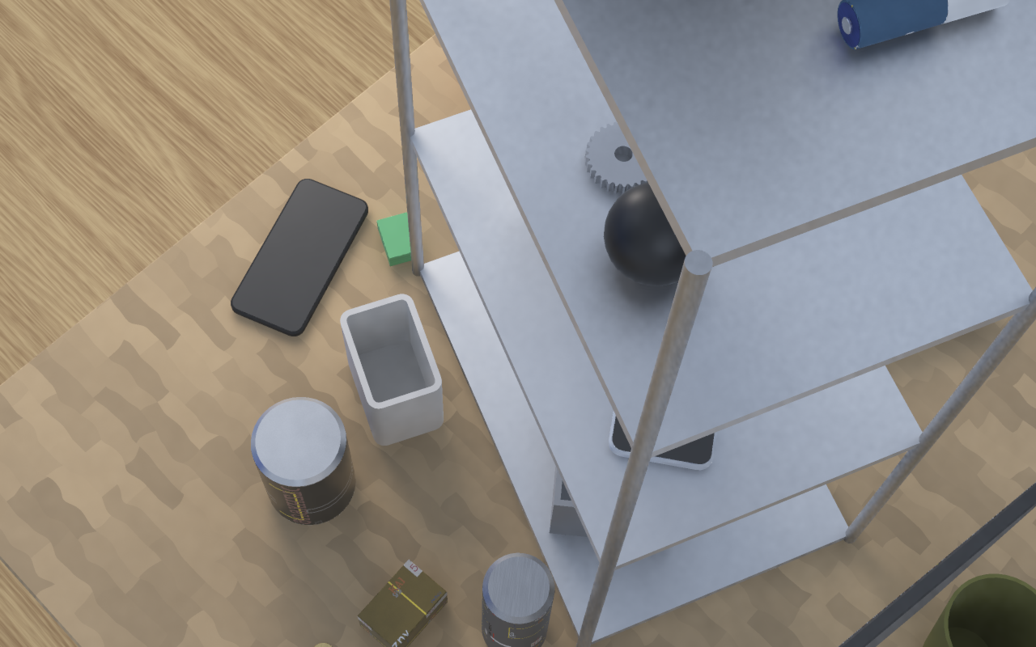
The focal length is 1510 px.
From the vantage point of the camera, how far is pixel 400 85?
1.074 m

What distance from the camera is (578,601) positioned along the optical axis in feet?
4.020

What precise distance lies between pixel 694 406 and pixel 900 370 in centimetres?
57.3

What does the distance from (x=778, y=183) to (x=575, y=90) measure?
305mm

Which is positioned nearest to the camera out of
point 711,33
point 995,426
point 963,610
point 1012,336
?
point 711,33

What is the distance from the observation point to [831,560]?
1.255 metres

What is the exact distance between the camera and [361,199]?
1.377 metres

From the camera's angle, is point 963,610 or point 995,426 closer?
point 963,610

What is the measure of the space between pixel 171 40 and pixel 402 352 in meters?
1.334

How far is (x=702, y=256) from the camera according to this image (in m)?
0.590

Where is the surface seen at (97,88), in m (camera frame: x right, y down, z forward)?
(-0.676, -0.378, 2.429)

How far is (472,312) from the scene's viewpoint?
1329mm

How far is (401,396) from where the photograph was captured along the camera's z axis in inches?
47.70

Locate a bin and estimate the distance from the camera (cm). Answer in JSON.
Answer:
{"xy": [393, 369], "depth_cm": 131.2}

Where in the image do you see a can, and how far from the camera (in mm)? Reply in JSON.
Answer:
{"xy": [303, 460], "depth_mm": 1163}

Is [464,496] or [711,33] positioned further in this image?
[464,496]

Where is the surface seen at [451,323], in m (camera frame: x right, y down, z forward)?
(-0.059, 0.000, 1.325)

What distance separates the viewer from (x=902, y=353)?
2.706 ft

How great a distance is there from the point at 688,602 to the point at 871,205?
678mm
